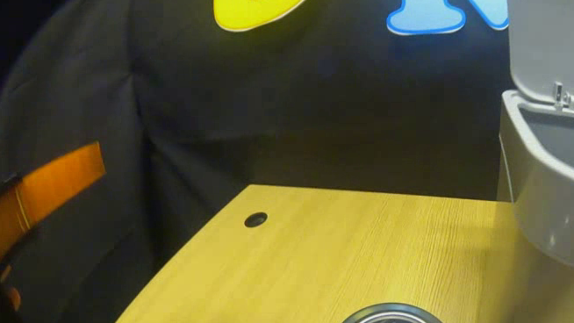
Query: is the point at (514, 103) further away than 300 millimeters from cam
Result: No
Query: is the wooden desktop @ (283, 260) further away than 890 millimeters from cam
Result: No
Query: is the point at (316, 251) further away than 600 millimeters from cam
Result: No
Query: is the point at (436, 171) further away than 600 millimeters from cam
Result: No
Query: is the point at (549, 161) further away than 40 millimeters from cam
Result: Yes
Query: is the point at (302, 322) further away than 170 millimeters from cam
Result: Yes
